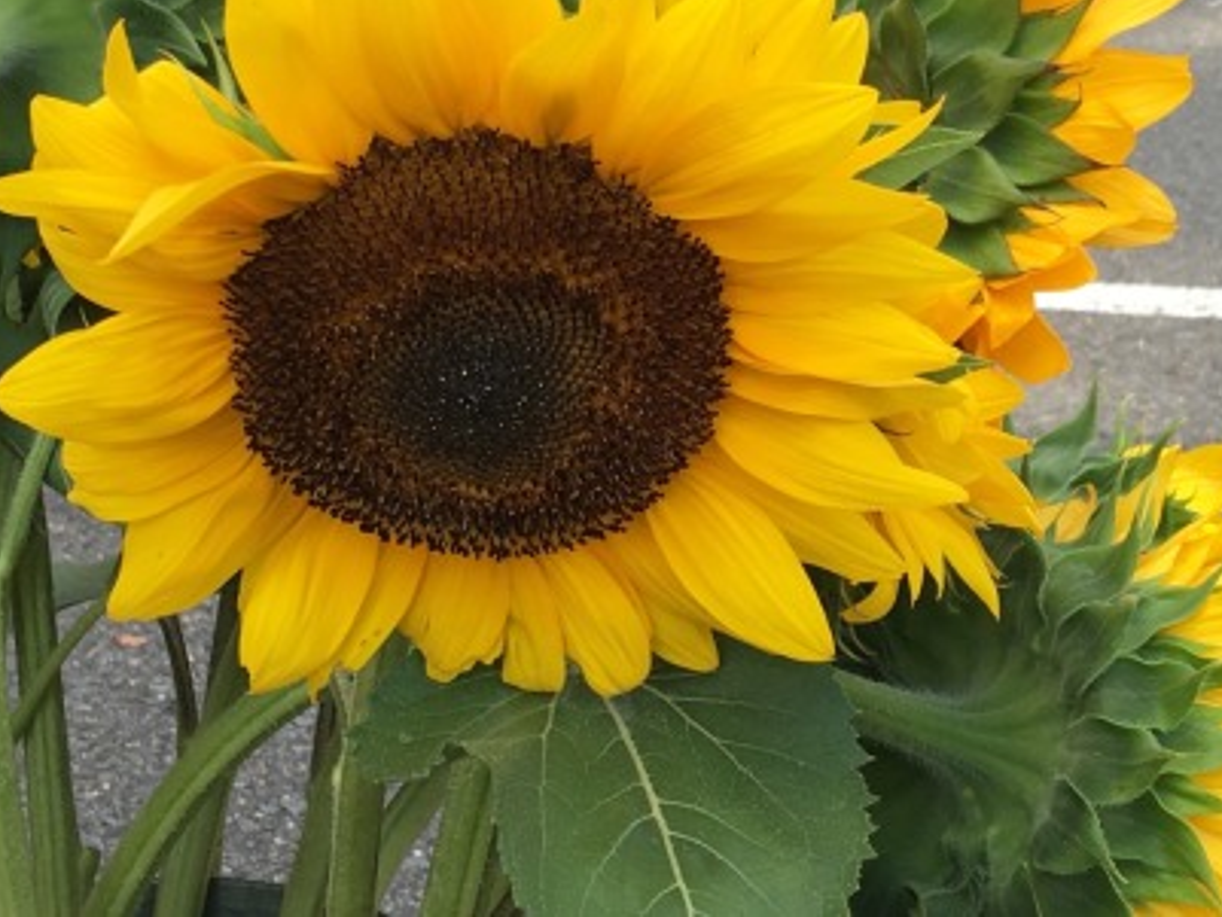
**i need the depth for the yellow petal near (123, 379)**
Estimated at 71.5 cm.

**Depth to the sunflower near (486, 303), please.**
73.9 cm from the camera.

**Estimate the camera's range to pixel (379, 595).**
It's 73.5 cm away.

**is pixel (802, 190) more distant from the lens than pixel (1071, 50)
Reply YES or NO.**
NO.

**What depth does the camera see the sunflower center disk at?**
74.5 cm from the camera.

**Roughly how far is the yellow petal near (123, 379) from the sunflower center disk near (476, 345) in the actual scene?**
Roughly 7.4 cm in a straight line.

